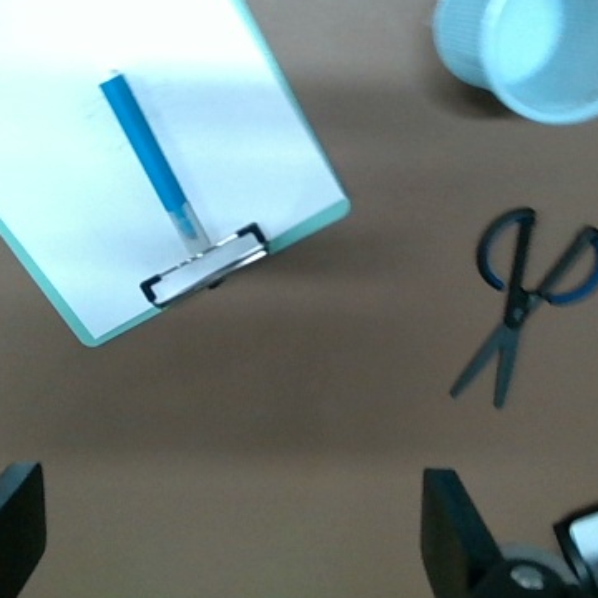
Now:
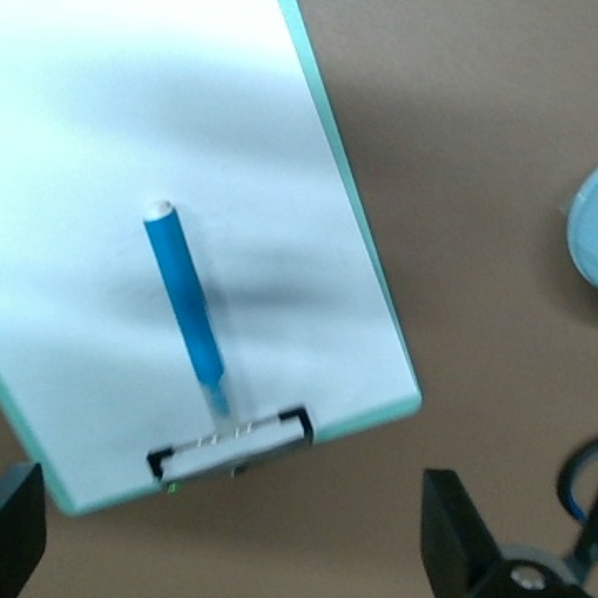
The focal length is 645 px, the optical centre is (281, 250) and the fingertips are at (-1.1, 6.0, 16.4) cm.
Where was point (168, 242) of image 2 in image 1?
[121, 100]
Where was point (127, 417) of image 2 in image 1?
[119, 257]
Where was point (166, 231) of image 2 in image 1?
[118, 90]
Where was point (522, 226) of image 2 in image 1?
[401, 45]
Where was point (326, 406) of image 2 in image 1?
[273, 219]
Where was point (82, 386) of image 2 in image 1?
[79, 235]
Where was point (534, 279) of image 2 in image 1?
[417, 87]
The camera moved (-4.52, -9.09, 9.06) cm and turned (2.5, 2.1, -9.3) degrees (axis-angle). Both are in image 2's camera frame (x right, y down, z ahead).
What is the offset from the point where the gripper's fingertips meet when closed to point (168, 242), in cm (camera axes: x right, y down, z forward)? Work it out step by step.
Same point in image 1: (121, 100)
Lens distortion: small
Corrected for the turn = (121, 100) rotated by (-2.5, -2.1, 9.3) degrees = (122, 102)
Parallax in y = 102 − 242 = -140 px
Pixels from centre = 102 − 250 = -148 px
Depth = (focal length × move down − pixels from centre × move ahead) ÷ parallax = (645 × (-9.09) − (-148) × 9.06) ÷ (-140) = (-5863.05 − (-1340.88)) ÷ (-140) = -4522.17 ÷ (-140) = 32.3 cm
Right of the camera = (x − centre x) × depth ÷ focal length = (168 − 281) × 32.3 ÷ 645 = -5.7 cm
Down from the camera = (y − centre y) × depth ÷ focal length = (242 − 250) × 32.3 ÷ 645 = -0.4 cm
From the fingertips = (right, down, depth) − fingertips = (-5.7, -0.4, 32.3) − (-1.1, 6.0, 16.4) = (-4.6, -6.4, 15.9) cm
If I closed now, would that point be between the fingertips? no
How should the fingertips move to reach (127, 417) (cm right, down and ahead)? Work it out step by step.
Same point in image 1: (119, 257)
Lens distortion: small
Corrected for the turn = (119, 257) rotated by (-2.5, -2.1, 9.3) degrees = (92, 257)
Parallax in y = 257 − 417 = -160 px
Pixels from centre = 257 − 250 = 7 px
Depth = (focal length × move down − pixels from centre × move ahead) ÷ parallax = (645 × (-9.09) − 7 × 9.06) ÷ (-160) = (-5863.05 − 63.42) ÷ (-160) = -5926.47 ÷ (-160) = 37.0 cm
Right of the camera = (x − centre x) × depth ÷ focal length = (127 − 281) × 37.0 ÷ 645 = -8.8 cm
Down from the camera = (y − centre y) × depth ÷ focal length = (417 − 250) × 37.0 ÷ 645 = 9.6 cm
From the fingertips = (right, down, depth) − fingertips = (-8.8, 9.6, 37.0) − (-1.1, 6.0, 16.4) = (-7.7, 3.6, 20.6) cm
If I closed now, would that point be between the fingertips? no
